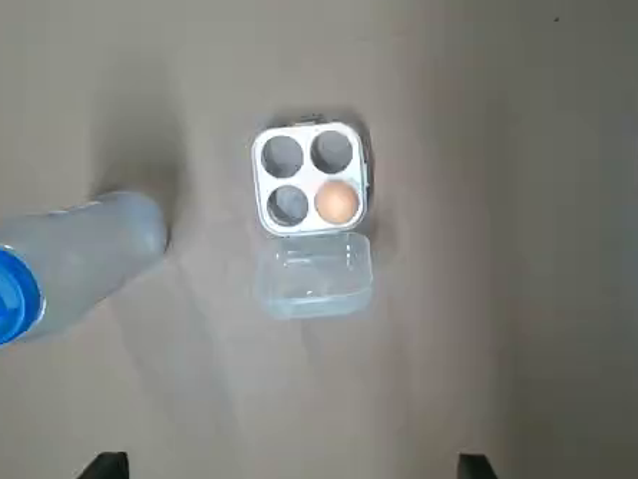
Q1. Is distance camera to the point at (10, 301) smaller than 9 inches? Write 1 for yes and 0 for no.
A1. 0

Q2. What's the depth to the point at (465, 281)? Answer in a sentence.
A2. Its depth is about 22.5 inches.

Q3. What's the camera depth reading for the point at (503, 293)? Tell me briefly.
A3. About 22.5 inches.

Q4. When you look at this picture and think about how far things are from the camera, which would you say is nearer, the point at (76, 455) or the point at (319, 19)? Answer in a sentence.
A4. I'd say the point at (319, 19).

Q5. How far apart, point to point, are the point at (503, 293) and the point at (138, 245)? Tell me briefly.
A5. Straight line: 14.4 inches.

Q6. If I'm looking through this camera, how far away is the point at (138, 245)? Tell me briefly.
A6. Looks like 20.1 inches.

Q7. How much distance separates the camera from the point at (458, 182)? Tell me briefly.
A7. Around 21.8 inches.

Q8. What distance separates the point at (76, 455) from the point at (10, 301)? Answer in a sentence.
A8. They're about 14.4 inches apart.

